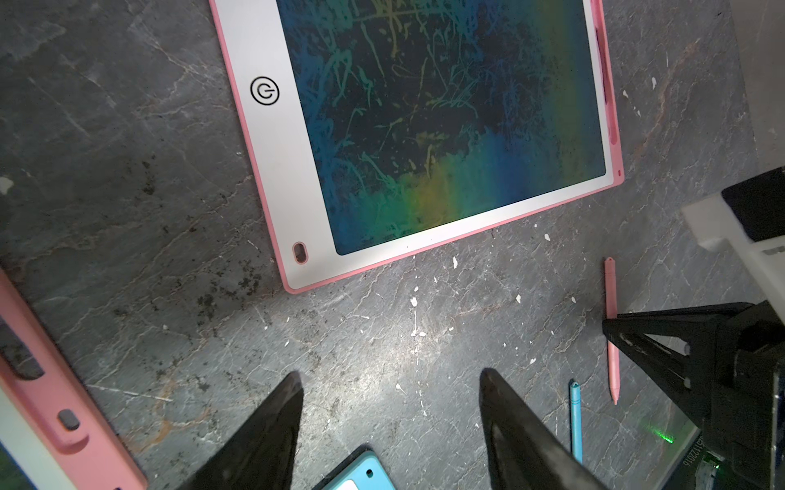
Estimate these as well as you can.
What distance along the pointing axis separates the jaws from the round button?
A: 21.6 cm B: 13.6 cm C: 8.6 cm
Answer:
C
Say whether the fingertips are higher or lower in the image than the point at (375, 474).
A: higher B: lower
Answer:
A
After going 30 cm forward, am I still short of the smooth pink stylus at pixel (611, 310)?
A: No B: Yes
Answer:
A
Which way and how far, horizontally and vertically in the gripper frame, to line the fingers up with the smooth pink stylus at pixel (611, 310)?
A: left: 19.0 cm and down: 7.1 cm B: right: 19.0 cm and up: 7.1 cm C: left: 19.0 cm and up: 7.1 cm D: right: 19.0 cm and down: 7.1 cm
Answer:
D
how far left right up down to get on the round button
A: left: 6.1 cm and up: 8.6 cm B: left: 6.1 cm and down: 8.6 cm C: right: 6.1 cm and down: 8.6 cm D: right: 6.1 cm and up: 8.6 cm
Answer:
A
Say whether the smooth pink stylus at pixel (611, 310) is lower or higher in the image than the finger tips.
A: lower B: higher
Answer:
B
